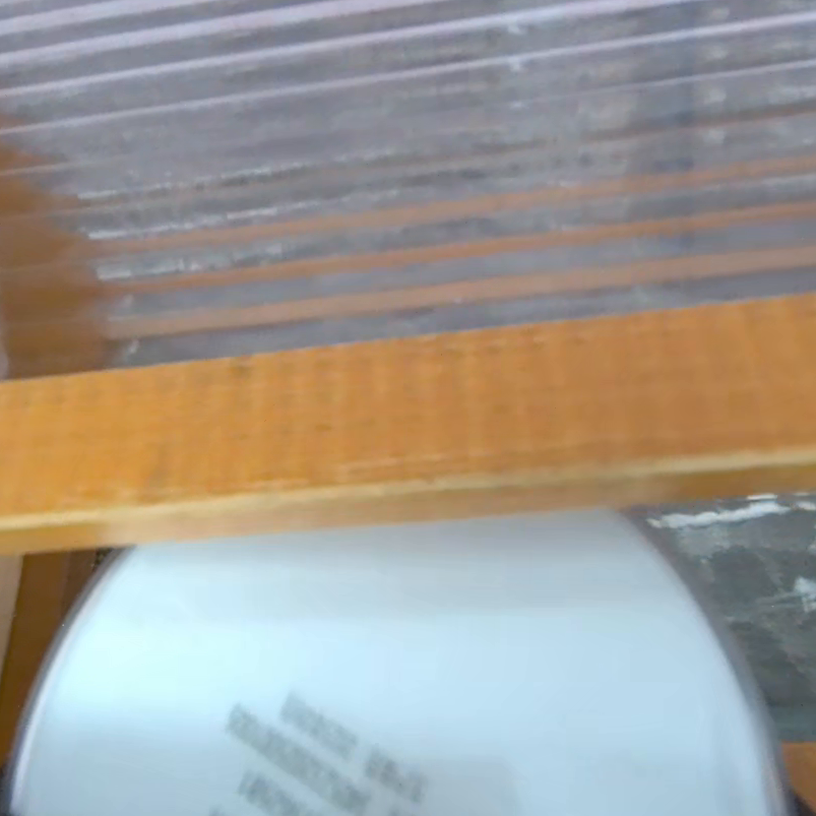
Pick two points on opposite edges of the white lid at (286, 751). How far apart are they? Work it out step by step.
True span ≈ 7.8 cm
Edges: (18, 751), (774, 751)
Apparent span = 774 - 18 = 756 px
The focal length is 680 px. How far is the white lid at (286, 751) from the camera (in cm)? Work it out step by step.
Depth = focal length · true span / apparent span = 680 · 7.8 / 756 = 7.0 cm
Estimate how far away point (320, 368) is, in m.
0.082
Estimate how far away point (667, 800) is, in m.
0.066
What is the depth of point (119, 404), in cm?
8.4
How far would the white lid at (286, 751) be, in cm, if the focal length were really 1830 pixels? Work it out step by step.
Depth = focal length · true span / apparent span = 1830 · 7.8 / 756 = 18.9 cm
